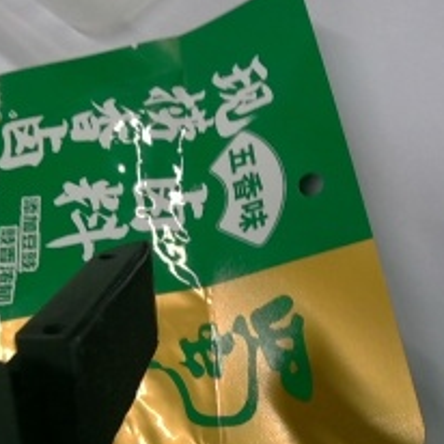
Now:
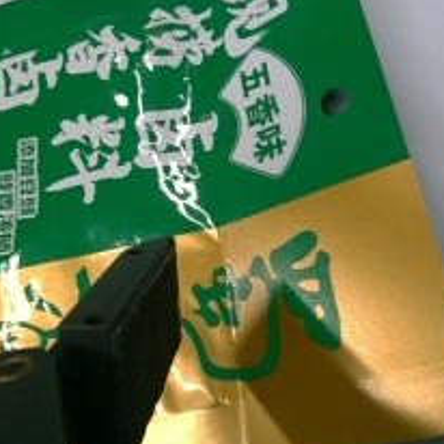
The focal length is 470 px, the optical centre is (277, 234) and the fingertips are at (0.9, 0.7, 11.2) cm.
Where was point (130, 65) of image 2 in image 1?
[130, 137]
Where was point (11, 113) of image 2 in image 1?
[16, 172]
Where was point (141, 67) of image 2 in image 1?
[140, 139]
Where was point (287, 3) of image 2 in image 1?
[272, 95]
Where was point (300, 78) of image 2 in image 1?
[282, 161]
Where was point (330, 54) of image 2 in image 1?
[308, 143]
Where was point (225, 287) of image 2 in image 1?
[209, 342]
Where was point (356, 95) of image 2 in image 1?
[329, 180]
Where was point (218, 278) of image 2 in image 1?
[204, 334]
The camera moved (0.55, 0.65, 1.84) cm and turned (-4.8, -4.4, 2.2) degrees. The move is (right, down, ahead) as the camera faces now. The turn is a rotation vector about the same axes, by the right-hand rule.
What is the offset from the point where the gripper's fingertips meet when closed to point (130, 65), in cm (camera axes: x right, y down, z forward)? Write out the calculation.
In image 1: (130, 137)
Lens distortion: small
With the camera's turn undone = (130, 137) rotated by (4.8, 4.4, -2.2) degrees = (162, 103)
Shift in y = 103 - 65 = 38 px
Pixels from centre = 103 - 234 = -131 px
Depth = (focal length · move down - pixels from centre · move ahead) / shift = (470 · 0.65 - (-131) · 1.84) / 38 = (305.5 - (-241.04)) / 38 = 546.54 / 38 = 14.4 cm
Right of the camera = (x - centre x) · depth / focal length = (130 - 277) · 14.4 / 470 = -4.5 cm
Down from the camera = (y - centre y) · depth / focal length = (65 - 234) · 14.4 / 470 = -5.2 cm
From the fingertips = (right, down, depth) - fingertips = (-4.5, -5.2, 14.4) - (0.9, 0.7, 11.2) = (-5.4, -5.9, 3.2) cm
If I closed now, would that point be between the fingertips? no
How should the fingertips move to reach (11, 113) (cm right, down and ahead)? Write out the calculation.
In image 1: (16, 172)
Lens distortion: small
With the camera's turn undone = (16, 172) rotated by (4.8, 4.4, -2.2) degrees = (55, 144)
Shift in x = 55 - 11 = 44 px
Pixels from centre = 55 - 277 = -222 px
Depth = (focal length · move right - pixels from centre · move ahead) / shift = (470 · 0.55 - (-222) · 1.84) / 44 = (258.5 - (-408.48)) / 44 = 666.98 / 44 = 15.2 cm
Right of the camera = (x - centre x) · depth / focal length = (11 - 277) · 15.2 / 470 = -8.6 cm
Down from the camera = (y - centre y) · depth / focal length = (113 - 234) · 15.2 / 470 = -3.9 cm
From the fingertips = (right, down, depth) - fingertips = (-8.6, -3.9, 15.2) - (0.9, 0.7, 11.2) = (-9.5, -4.6, 4.0) cm
If I closed now, would that point be between the fingertips? no
